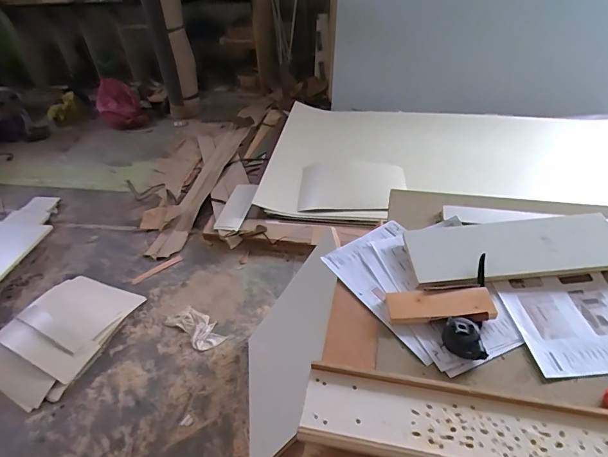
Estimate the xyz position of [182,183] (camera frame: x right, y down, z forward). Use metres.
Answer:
(-0.733, -0.269, 2.360)

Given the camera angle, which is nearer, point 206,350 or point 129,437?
point 129,437

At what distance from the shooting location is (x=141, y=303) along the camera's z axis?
68.67 inches

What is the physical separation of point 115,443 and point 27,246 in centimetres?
126.0

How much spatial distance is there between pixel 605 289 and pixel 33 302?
78.56 inches

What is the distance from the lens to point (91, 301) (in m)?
1.748

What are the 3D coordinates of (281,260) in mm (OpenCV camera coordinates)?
(-110, 153, 1890)

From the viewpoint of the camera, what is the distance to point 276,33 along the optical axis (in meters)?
2.641

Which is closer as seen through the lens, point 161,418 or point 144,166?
point 161,418

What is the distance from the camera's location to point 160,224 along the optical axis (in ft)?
6.995

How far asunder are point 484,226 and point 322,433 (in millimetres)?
515

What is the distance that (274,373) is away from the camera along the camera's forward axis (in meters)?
1.525

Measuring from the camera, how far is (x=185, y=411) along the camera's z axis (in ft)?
4.578

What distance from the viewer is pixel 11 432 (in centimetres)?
134.4

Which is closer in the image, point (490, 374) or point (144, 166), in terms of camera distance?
point (490, 374)

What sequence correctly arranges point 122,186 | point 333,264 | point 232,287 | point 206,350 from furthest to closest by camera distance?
1. point 122,186
2. point 232,287
3. point 206,350
4. point 333,264

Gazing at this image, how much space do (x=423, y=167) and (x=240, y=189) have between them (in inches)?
41.37

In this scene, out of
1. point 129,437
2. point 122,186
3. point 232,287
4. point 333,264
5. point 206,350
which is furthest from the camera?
point 122,186

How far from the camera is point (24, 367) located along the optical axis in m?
1.529

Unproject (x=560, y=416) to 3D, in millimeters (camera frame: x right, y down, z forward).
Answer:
(365, 266, 557)

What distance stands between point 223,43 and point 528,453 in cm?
273.2

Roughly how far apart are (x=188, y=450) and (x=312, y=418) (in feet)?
3.182

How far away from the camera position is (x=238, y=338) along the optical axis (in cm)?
162.3
